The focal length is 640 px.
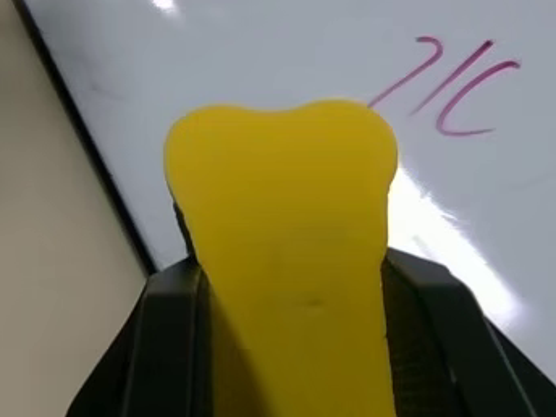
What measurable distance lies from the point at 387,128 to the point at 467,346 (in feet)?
0.143

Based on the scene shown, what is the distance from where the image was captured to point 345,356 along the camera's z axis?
9.2cm

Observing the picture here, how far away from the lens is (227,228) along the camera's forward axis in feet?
0.320

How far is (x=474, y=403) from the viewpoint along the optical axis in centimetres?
6.7

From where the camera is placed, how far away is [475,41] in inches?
6.82

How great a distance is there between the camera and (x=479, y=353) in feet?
0.238

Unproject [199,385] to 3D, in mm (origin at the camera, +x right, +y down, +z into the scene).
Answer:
(-9, 19, 69)

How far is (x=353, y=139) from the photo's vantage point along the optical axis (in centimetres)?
10.4

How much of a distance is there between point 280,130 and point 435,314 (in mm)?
40

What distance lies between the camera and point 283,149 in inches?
4.02

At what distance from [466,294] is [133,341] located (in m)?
0.042

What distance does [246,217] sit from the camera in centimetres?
9.8

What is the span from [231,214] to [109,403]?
0.039m

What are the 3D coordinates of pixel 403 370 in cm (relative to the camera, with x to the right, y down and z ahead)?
(1.7, 2.2, 8.7)

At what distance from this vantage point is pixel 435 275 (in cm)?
9.0

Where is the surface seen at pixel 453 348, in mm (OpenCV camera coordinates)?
(19, 16, 73)

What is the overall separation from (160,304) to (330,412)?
1.11 inches
